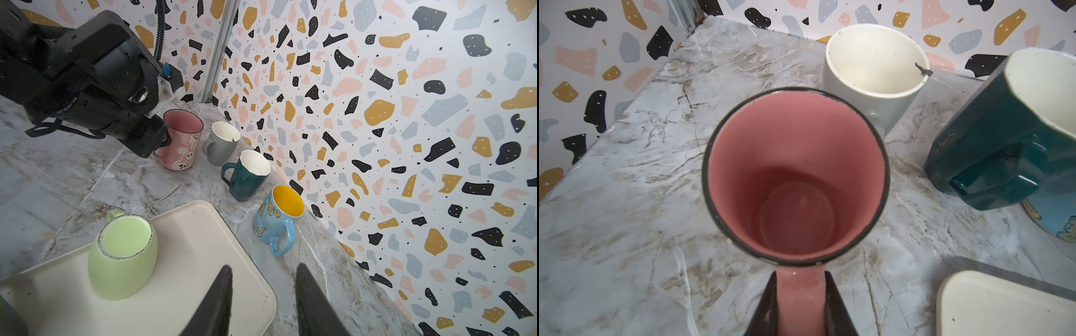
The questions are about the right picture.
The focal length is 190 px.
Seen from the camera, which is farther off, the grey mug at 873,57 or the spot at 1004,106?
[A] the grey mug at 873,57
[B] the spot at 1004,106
[A]
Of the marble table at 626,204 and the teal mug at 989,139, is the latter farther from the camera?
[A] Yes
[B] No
[B]
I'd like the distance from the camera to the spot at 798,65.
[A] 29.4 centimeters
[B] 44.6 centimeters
[A]
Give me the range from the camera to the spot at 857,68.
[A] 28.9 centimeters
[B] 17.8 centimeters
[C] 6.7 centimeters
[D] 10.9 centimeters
[B]
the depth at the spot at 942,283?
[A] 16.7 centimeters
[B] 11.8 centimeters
[A]
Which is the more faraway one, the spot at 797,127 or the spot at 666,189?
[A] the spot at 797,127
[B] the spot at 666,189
[B]
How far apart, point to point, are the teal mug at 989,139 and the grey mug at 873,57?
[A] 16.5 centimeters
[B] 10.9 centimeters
[B]
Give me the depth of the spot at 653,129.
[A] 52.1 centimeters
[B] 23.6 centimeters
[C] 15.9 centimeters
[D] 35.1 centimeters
[B]
